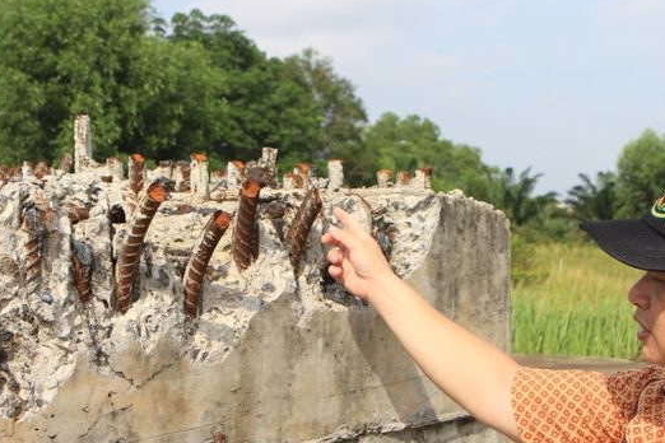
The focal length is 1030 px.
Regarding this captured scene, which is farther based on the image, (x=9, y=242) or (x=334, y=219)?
(x=334, y=219)

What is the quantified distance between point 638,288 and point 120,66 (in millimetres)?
18523

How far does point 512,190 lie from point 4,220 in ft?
69.5

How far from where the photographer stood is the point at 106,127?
19017mm

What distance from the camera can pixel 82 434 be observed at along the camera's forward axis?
2.41 m

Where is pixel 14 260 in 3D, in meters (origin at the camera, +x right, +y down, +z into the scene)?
(-0.71, 0.09, 2.35)

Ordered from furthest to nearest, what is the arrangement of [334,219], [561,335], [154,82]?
[154,82]
[561,335]
[334,219]

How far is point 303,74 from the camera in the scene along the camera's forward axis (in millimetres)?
36184

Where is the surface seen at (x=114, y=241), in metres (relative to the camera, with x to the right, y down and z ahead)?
(-0.53, 0.05, 2.52)

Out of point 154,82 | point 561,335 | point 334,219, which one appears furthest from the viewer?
point 154,82

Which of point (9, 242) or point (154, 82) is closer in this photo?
point (9, 242)

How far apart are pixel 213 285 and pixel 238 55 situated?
2797 cm

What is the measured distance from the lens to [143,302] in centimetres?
252

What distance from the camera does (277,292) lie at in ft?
8.91

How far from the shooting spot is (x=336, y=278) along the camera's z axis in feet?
9.02

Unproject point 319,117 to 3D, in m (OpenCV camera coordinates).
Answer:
(-0.38, -3.01, 29.96)

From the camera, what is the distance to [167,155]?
848 inches

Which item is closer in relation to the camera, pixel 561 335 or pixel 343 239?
pixel 343 239

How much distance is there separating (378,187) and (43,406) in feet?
4.46

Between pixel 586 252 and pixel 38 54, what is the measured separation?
34.9ft

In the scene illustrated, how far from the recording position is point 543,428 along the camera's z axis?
234 cm

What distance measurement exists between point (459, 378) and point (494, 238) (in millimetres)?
1057

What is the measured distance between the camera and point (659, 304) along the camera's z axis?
1997mm
